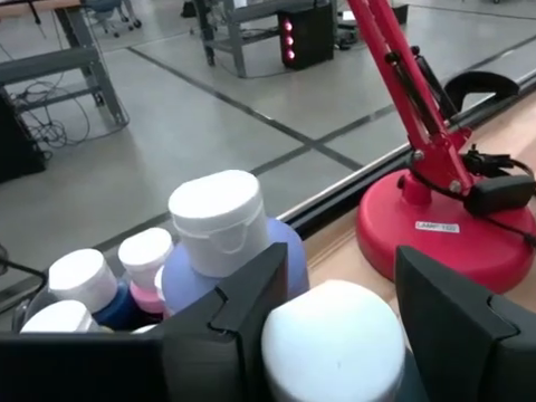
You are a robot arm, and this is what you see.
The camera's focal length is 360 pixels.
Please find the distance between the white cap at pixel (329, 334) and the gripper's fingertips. 3.7cm
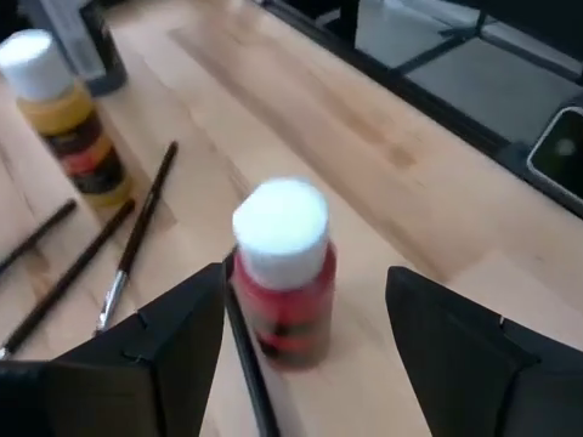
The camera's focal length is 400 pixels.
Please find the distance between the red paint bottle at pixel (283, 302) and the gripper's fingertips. 1.9cm
